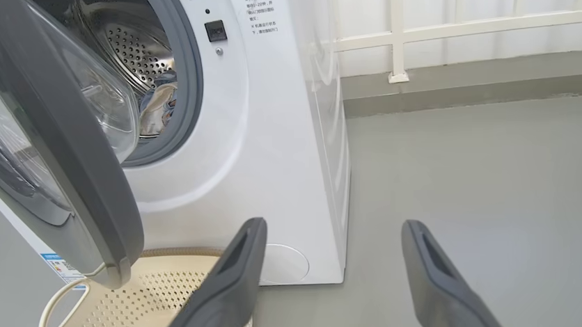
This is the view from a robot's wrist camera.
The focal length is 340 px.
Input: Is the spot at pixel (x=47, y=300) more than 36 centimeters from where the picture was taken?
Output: yes
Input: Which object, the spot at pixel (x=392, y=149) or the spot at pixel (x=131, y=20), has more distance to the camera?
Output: the spot at pixel (x=392, y=149)
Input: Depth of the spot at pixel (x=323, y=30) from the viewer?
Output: approx. 57 centimeters
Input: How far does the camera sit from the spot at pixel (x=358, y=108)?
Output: approx. 117 centimeters
